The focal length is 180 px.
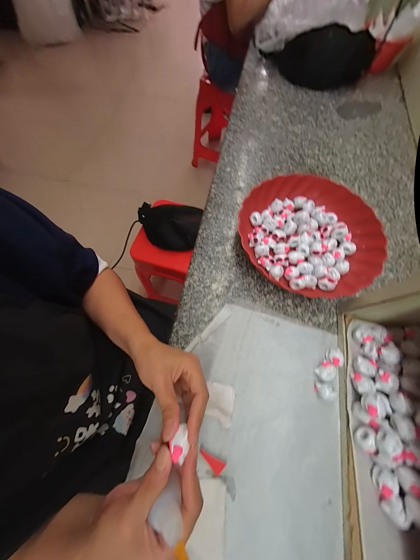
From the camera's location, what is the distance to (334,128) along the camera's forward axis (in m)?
0.501

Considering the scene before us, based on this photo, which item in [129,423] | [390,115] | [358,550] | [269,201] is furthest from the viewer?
[390,115]

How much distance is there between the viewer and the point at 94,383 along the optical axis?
24.6 cm

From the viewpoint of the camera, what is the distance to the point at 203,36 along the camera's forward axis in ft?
3.320

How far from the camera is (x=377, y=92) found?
1.852 ft

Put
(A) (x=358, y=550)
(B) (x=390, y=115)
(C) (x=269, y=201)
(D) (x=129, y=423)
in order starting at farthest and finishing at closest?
(B) (x=390, y=115), (C) (x=269, y=201), (D) (x=129, y=423), (A) (x=358, y=550)

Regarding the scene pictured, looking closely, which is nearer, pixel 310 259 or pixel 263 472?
pixel 263 472

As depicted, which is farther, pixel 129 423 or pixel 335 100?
pixel 335 100

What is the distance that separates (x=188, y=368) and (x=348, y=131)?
28.17 inches

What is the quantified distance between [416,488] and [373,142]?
0.684 meters

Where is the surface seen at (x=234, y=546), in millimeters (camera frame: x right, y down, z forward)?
(28, 297, 201)

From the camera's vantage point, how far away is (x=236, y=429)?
0.244 metres

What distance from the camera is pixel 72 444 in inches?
8.34

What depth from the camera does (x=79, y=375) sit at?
220 millimetres

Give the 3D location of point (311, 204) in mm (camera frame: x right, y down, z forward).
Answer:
(206, -153, 365)

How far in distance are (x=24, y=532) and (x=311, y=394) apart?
13.20 inches

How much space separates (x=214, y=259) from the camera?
0.337 meters

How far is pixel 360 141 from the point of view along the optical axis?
18.96 inches

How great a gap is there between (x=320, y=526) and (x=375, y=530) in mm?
84

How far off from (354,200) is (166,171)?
1.896 m

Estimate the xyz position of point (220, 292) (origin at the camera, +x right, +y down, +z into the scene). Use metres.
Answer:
(0.019, 0.021, 0.314)

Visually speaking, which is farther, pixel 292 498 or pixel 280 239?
pixel 280 239

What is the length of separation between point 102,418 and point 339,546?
314 millimetres
